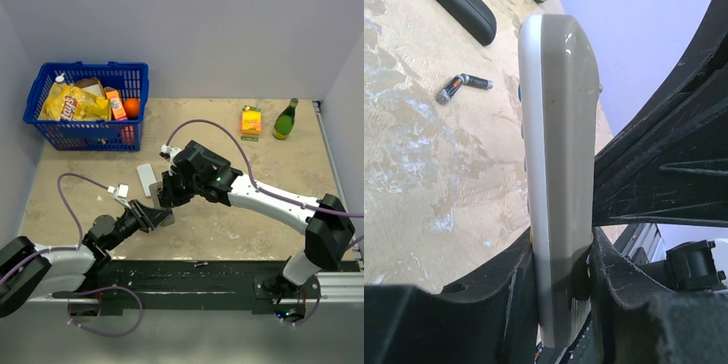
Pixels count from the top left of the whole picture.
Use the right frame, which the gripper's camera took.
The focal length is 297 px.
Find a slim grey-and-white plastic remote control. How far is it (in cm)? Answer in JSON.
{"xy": [556, 152], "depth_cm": 8.4}
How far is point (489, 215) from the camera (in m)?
0.279
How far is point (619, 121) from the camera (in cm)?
75.7
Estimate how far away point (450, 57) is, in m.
0.302
